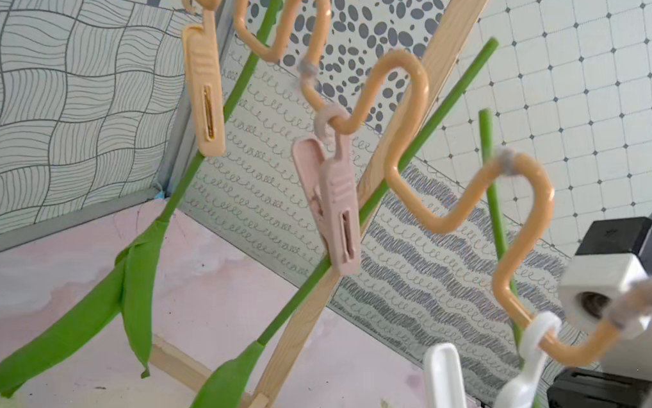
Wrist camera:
1. Of point 604,262 and point 220,326, which sits deeper in the scene?
A. point 220,326 B. point 604,262
A. point 220,326
2. Estimate, in the real 3D scene, the distance from point 224,265 to point 220,326.
A. 12.5 centimetres B. 6.4 centimetres C. 24.3 centimetres
A. 12.5 centimetres
3. Let me check the distance from point 464,176 to point 604,262.
A. 49.4 centimetres B. 24.8 centimetres C. 17.6 centimetres D. 35.0 centimetres
A. 49.4 centimetres
4. What is the depth value of point 224,265?
A. 150.7 centimetres B. 330.3 centimetres C. 68.8 centimetres
C. 68.8 centimetres
5. Give me the depth of point 260,124.
A. 76.0 centimetres B. 129.2 centimetres
A. 76.0 centimetres
6. distance from camera to point 464,176?
A. 64.8 centimetres B. 134.0 centimetres C. 277.1 centimetres
A. 64.8 centimetres
7. How much is the distance from point 144,4 to point 421,299?
A. 80.5 centimetres B. 118.1 centimetres C. 54.9 centimetres D. 37.4 centimetres
C. 54.9 centimetres
8. What's the depth of point 144,4 in this frame?
A. 61.2 centimetres B. 130.6 centimetres
A. 61.2 centimetres
